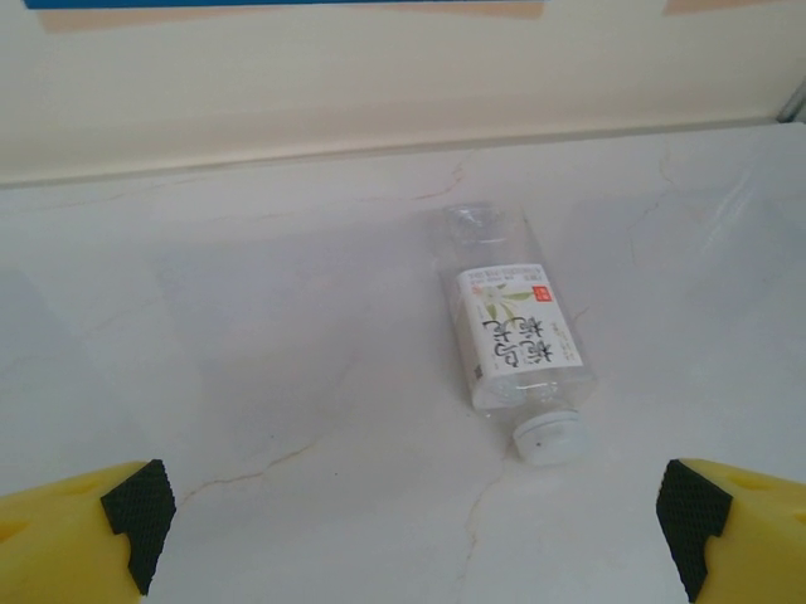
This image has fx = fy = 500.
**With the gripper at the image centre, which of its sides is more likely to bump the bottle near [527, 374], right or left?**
right

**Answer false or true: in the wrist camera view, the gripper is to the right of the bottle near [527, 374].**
false

